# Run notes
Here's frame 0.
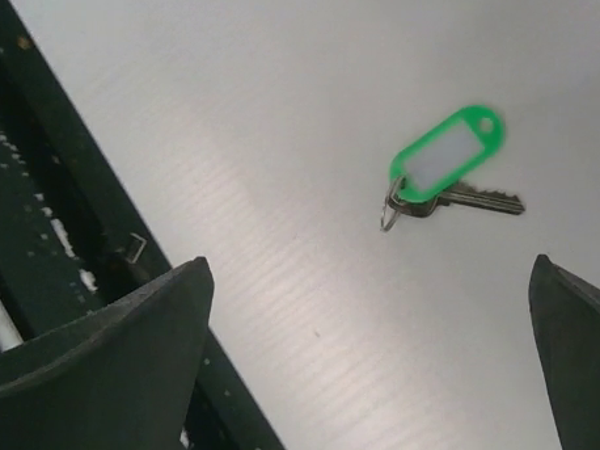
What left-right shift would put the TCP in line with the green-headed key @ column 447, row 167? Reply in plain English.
About 31 mm right, I think.
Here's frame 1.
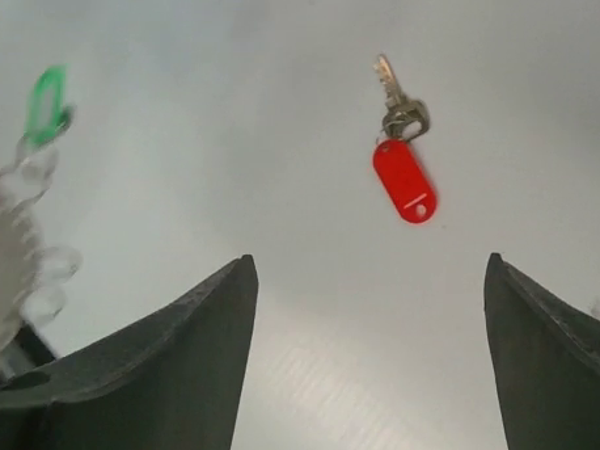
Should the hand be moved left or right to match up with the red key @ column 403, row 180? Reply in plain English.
Right for the red key @ column 403, row 180.
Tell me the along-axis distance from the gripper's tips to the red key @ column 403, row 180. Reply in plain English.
I'd say 124 mm.
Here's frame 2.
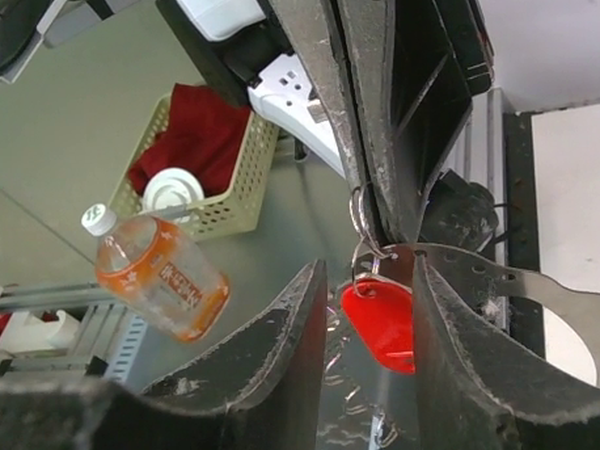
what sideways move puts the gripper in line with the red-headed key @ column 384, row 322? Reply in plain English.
I'd say 5 mm right.
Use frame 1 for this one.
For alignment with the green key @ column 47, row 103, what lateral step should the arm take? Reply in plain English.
Best guess: 238 mm left.
